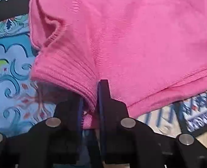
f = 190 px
Is the distance from the camera to point column 187, row 15 greater than the distance to point column 52, row 25? Answer yes or no. yes
What's the distance to point column 73, row 157 from the camera position? In mm, please. Reply in plain English. Approximately 75 millimetres.
Point column 41, row 76 or point column 112, row 16: which one is nearer the camera? Reply in plain English. Point column 41, row 76 is in front.
How far into the scene is the pink knit garment near column 132, row 1, counting from the camera? In mm, please. Reply in plain English. The depth is 167 millimetres.
From this vantage point, how far off is point column 160, row 42? In mm, please. Reply in plain English. About 160 millimetres.
the depth at point column 17, row 96? In mm, please. Reply in plain English. About 133 millimetres from the camera.
So how far is point column 17, row 96 from the pink knit garment near column 132, row 1? In mm, please. Reply in plain English. The distance is about 135 millimetres.
